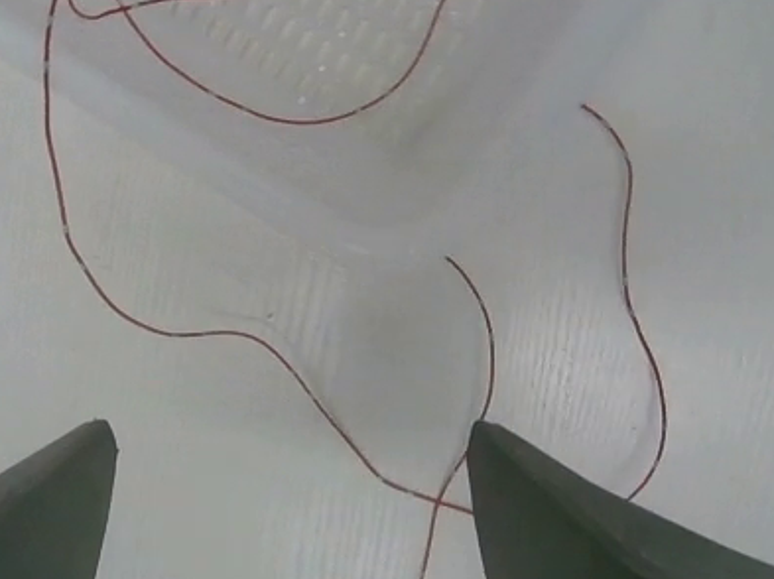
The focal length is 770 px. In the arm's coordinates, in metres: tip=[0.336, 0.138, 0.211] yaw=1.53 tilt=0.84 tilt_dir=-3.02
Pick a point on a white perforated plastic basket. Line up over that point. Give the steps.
White perforated plastic basket: pixel (314, 42)
Where the gripper would land: (368, 371)
Error right in the image ≈ -0.025 m
Error up in the image ≈ 0.145 m
Image right, in the arm's axes = (cos(yaw), sin(yaw)) = (cos(1.53), sin(1.53)) = (0.041, 0.999)
Image up, in the arm's axes = (-sin(yaw), cos(yaw)) = (-0.999, 0.041)
Move = error right · image right + error up · image up = -0.025 · (0.041, 0.999) + 0.145 · (-0.999, 0.041) = (-0.146, -0.019) m
Target = tip + move = (0.336, 0.138) + (-0.146, -0.019) = (0.190, 0.119) m
Distance to move = √((-0.146)² + (-0.019)²) = 0.147 m
Lined up before moving (within 0.02 m)? 0.147 ≥ 0.02, so no
